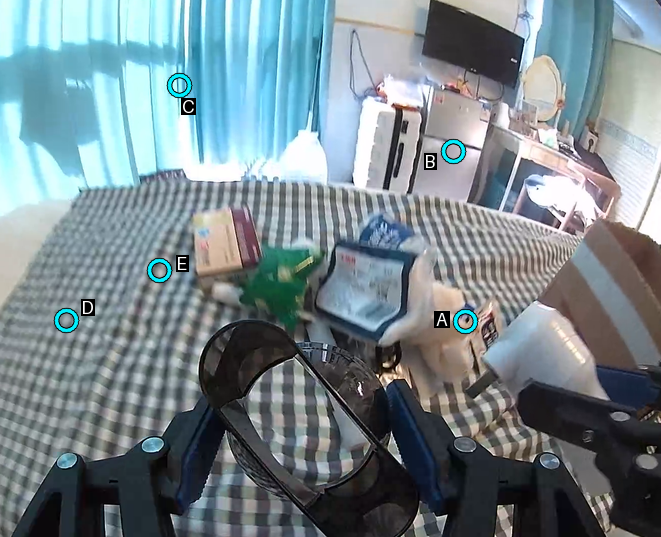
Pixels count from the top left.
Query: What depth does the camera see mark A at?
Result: 28.2cm
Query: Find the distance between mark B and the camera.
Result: 161.1cm
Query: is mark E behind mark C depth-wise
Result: no
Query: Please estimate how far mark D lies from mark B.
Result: 184.5cm
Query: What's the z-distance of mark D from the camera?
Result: 25.7cm
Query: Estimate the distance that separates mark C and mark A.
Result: 207.2cm
